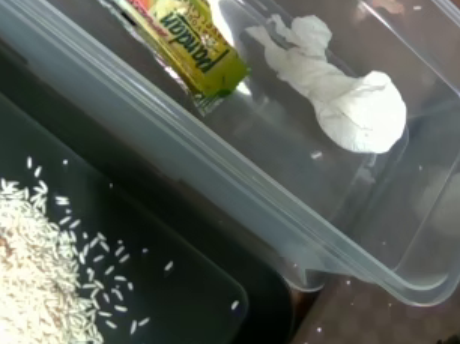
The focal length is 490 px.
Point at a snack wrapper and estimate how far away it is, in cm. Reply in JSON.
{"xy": [152, 11], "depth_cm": 27.8}
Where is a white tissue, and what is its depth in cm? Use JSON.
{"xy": [340, 86], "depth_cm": 28.2}
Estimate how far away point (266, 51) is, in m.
0.294
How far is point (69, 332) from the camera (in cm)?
26.0
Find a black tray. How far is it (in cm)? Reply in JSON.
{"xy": [173, 295], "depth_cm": 28.0}
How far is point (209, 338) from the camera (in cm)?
28.3
